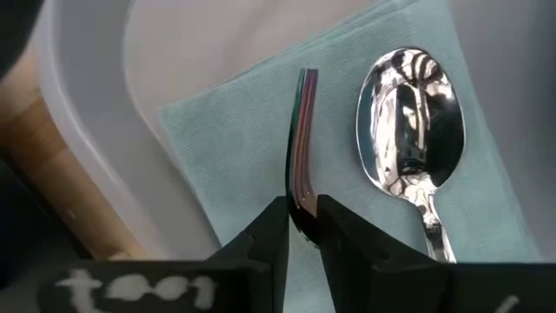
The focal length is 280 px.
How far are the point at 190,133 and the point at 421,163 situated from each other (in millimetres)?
93

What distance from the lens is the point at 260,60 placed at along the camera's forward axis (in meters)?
0.114

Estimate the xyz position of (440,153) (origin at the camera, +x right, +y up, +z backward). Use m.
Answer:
(0.060, 0.002, -0.105)

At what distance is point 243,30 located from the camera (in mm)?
113

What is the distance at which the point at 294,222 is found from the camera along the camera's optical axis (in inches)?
4.12

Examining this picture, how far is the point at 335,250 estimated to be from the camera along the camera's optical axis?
8.1cm

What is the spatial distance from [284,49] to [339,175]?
0.055m

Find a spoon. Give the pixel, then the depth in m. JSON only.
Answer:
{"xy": [410, 123], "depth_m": 0.103}

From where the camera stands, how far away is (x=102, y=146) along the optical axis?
0.107 metres

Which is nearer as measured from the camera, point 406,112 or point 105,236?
point 406,112

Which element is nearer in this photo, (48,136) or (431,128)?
(431,128)

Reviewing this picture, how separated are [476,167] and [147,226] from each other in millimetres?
134

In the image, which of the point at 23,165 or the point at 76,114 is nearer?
the point at 76,114

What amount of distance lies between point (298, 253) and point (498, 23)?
4.80 inches

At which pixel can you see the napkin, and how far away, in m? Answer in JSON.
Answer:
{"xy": [253, 156], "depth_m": 0.118}

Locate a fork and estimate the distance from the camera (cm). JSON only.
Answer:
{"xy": [301, 199], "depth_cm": 10.3}

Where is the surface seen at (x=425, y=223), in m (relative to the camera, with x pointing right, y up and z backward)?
(0.058, -0.026, -0.112)

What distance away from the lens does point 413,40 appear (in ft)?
0.339

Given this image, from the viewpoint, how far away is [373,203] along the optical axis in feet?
0.373

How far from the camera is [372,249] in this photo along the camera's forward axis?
6.4 cm
